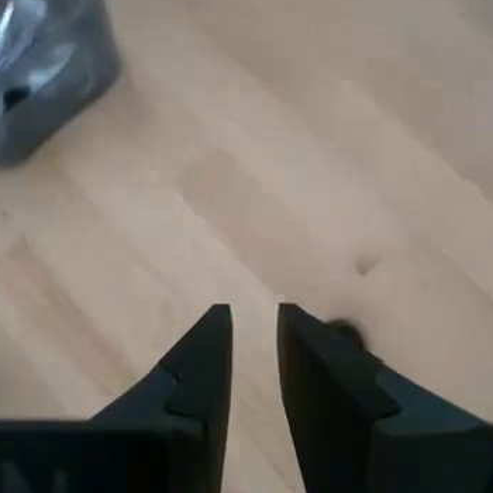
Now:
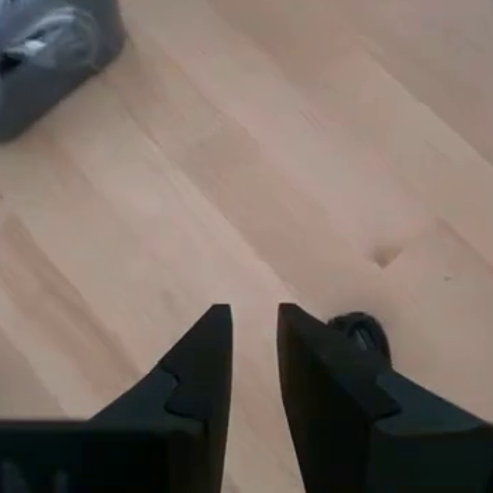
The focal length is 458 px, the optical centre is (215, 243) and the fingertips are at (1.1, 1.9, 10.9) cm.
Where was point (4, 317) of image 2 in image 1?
[15, 329]
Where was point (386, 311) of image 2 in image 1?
[367, 317]
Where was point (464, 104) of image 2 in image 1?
[438, 123]
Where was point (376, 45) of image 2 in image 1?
[355, 67]
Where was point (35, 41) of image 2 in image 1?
[39, 76]
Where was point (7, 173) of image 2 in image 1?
[15, 196]
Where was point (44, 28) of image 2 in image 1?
[46, 64]
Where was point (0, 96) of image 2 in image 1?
[7, 126]
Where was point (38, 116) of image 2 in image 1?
[41, 142]
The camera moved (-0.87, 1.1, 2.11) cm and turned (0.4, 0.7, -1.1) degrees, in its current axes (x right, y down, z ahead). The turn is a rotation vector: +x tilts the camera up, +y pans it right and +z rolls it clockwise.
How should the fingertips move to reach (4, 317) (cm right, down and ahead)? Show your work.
Same point in image 1: (15, 329)
Lens distortion: small
With the camera's turn undone = (15, 329) rotated by (-0.4, -0.7, 1.1) degrees = (6, 329)
Shift in y = 329 − 317 = 12 px
Pixels from centre = 329 − 243 = 86 px
Depth = (focal length × move down − pixels from centre × move ahead) ÷ shift = (458 × 1.1 − 86 × 2.11) ÷ 12 = (503.8 − 181.46) ÷ 12 = 322.34 ÷ 12 = 26.9 cm
Right of the camera = (x − centre x) × depth ÷ focal length = (4 − 215) × 26.9 ÷ 458 = -12.4 cm
Down from the camera = (y − centre y) × depth ÷ focal length = (317 − 243) × 26.9 ÷ 458 = 4.3 cm
Offset = (right, down, depth) − fingertips = (-12.4, 4.3, 26.9) − (1.1, 1.9, 10.9) = (-13.5, 2.4, 16.0) cm
Would the fingertips close on that exact spot? no
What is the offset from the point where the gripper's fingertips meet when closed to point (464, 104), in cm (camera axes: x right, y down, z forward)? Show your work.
Same point in image 1: (438, 123)
Lens distortion: small
With the camera's turn undone = (438, 123) rotated by (-0.4, -0.7, 1.1) degrees = (433, 131)
Shift in x = 433 − 464 = -31 px
Pixels from centre = 433 − 215 = 218 px
Depth = (focal length × move right − pixels from centre × move ahead) ÷ shift = (458 × (-0.87) − 218 × 2.11) ÷ (-31) = (-398.46 − 459.98) ÷ (-31) = -858.44 ÷ (-31) = 27.7 cm
Right of the camera ≈ 15.2 cm
Down from the camera ≈ -8.5 cm
Offset = (right, down, depth) − fingertips = (15.2, -8.5, 27.7) − (1.1, 1.9, 10.9) = (14.1, -10.4, 16.8) cm
Would the fingertips close on that exact spot? no
